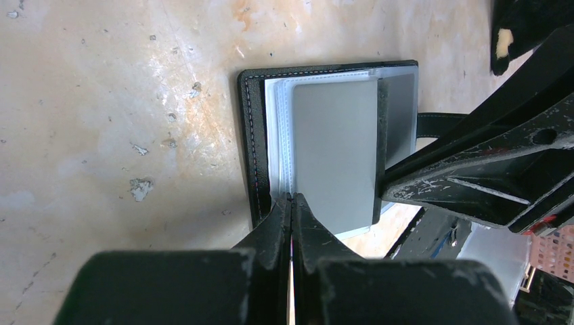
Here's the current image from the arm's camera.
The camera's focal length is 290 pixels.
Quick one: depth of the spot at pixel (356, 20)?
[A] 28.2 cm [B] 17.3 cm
B
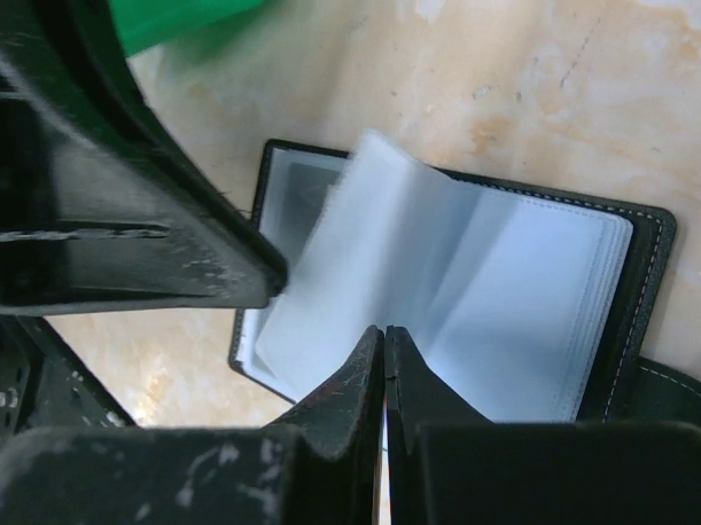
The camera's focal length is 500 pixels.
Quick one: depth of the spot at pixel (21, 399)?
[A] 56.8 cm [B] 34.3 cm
B
